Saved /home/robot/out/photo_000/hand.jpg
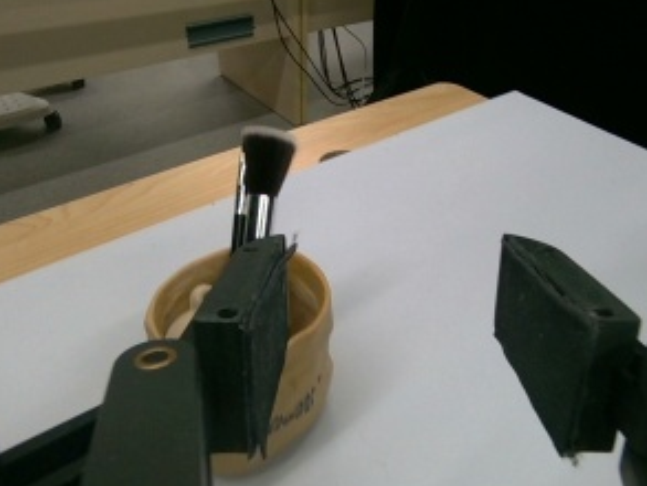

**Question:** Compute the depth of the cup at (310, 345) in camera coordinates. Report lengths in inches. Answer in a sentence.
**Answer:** It's roughly 7.8 inches from the lens.

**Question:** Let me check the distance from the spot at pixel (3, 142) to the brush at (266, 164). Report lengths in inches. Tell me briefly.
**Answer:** approx 69.9 inches

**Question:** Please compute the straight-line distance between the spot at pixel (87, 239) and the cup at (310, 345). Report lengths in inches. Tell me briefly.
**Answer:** Roughly 10.1 inches.

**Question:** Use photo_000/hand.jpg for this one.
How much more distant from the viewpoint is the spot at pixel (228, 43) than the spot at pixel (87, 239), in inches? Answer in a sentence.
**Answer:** My estimate is 42.6 inches.

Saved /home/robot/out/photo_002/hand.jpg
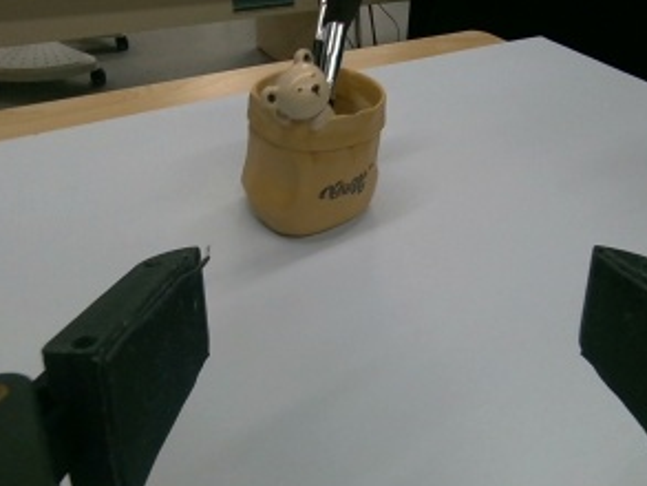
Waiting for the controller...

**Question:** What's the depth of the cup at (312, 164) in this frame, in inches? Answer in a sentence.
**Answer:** It's roughly 10.2 inches from the lens.

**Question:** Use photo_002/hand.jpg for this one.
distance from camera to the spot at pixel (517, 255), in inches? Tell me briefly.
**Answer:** About 11.6 inches.

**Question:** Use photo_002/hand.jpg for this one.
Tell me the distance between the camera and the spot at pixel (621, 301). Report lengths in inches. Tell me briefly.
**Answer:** Close to 3.2 inches.

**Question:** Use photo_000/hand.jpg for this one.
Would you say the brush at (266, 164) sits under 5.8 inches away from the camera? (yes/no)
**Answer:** No.

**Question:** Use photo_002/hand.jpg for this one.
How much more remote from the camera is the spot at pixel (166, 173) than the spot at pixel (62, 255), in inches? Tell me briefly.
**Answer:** Looks like 2.5 inches.

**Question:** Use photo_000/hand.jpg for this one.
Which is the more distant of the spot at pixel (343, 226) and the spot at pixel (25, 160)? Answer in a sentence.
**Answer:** The spot at pixel (25, 160) is further away.

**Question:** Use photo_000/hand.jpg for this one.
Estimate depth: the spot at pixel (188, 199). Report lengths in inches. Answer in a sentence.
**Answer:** I'd estimate 16.6 inches.

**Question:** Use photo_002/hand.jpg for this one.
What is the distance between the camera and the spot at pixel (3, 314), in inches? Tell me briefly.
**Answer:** 9.4 inches.

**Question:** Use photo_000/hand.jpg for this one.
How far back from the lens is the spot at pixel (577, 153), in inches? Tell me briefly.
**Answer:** Depth: 18.1 inches.

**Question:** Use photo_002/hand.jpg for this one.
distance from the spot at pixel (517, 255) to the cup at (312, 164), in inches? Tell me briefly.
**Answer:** Close to 5.5 inches.

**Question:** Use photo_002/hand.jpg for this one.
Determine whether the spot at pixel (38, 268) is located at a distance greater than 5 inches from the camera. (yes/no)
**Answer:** Yes.

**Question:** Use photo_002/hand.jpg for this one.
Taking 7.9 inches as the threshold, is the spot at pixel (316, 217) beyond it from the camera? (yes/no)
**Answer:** Yes.

